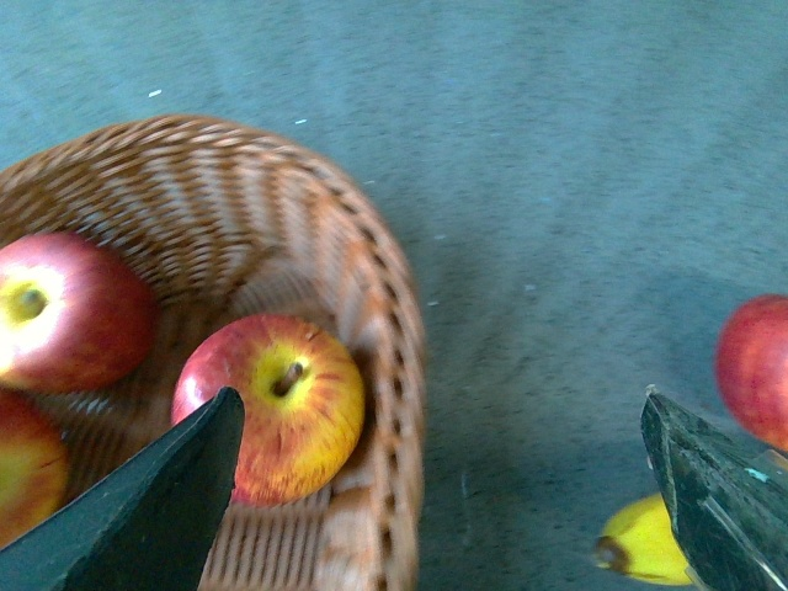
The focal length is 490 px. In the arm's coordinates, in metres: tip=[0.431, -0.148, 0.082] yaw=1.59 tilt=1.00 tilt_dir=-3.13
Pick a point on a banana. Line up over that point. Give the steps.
Banana: pixel (624, 553)
Going straight down, the gripper lands at: (414, 454)
Offset right in the image ≈ 0.089 m
Offset up in the image ≈ -0.026 m
Image right, in the arm's axes = (cos(yaw), sin(yaw)) = (cos(1.59), sin(1.59)) = (-0.019, 1.000)
Image up, in the arm's axes = (-sin(yaw), cos(yaw)) = (-1.000, -0.019)
Move = offset right × image right + offset up × image up = 0.089 × (-0.019, 1.000) + (-0.026) × (-1.000, -0.019) = (0.024, 0.089) m
Goal = tip + move = (0.431, -0.148) + (0.024, 0.089) = (0.455, -0.059) m
Distance to move = √(0.024² + 0.089²) = 0.092 m
Already lined up (within 0.02 m)? 0.092 ≥ 0.02, so no
